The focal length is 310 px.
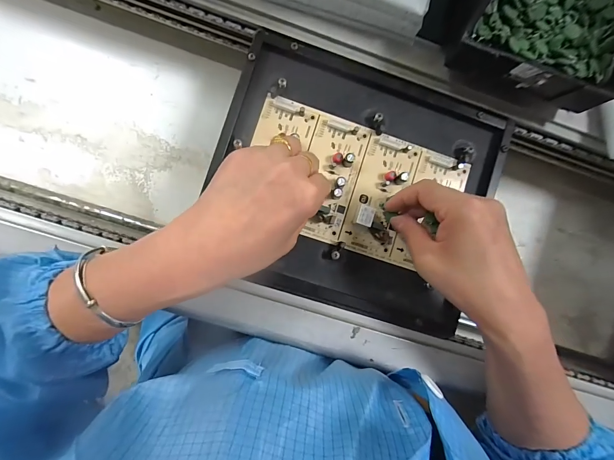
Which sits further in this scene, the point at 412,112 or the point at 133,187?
the point at 133,187

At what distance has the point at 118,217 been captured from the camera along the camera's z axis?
361 mm

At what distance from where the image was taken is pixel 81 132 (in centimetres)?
39.2

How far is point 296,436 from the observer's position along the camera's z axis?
0.17 meters

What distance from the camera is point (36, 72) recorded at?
1.273 feet

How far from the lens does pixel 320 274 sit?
31.2 cm

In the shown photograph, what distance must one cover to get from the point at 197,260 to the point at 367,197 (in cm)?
18.4

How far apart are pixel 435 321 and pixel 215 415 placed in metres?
0.23

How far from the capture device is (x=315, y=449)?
0.559 ft

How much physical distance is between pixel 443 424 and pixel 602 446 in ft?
0.56

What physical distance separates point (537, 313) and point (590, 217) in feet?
1.08

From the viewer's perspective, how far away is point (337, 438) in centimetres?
17.8

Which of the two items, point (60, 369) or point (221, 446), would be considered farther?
point (60, 369)

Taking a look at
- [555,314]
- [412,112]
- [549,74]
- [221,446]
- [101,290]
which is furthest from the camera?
[555,314]

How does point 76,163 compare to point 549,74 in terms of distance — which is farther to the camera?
point 76,163

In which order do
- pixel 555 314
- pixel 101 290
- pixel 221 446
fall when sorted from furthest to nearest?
pixel 555 314 > pixel 101 290 > pixel 221 446

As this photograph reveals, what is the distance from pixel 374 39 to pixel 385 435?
1.129ft

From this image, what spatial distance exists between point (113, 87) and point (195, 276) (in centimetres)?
33.7

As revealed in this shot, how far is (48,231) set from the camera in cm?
28.1

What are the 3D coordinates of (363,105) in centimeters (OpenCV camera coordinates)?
(5.9, -13.0, 32.2)

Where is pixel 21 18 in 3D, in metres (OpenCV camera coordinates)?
(-0.352, -0.260, 0.381)

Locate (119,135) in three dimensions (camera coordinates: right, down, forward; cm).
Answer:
(-24.0, -12.1, 39.6)

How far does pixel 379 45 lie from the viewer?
1.031 ft
